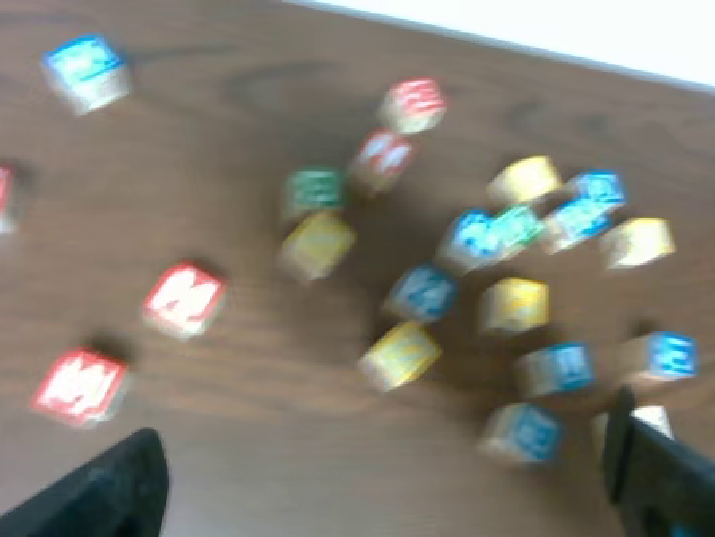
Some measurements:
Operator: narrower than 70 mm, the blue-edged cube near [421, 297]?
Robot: yes
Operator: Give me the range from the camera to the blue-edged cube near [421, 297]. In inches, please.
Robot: 15.1 in
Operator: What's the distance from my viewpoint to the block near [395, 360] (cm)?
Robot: 33.9 cm
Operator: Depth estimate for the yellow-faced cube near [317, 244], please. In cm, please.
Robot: 35.0 cm
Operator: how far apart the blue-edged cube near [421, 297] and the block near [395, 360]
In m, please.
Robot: 0.064 m
